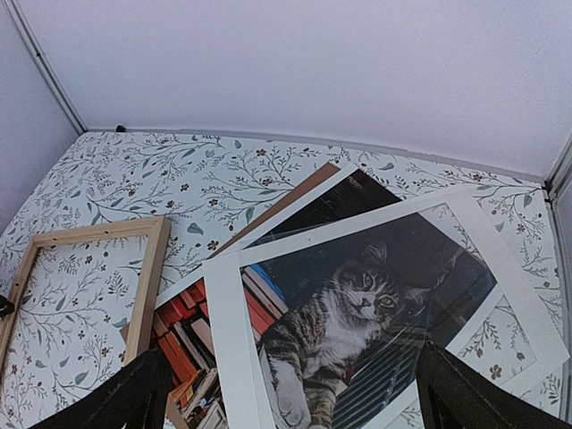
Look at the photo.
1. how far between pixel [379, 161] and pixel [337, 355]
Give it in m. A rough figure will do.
0.31 m.
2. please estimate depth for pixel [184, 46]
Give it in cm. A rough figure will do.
47 cm.
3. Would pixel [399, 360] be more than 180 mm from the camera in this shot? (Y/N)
Y.
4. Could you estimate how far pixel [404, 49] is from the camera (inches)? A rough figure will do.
14 in.
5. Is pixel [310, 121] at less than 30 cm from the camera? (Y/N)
N.
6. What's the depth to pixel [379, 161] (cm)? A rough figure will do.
47 cm.
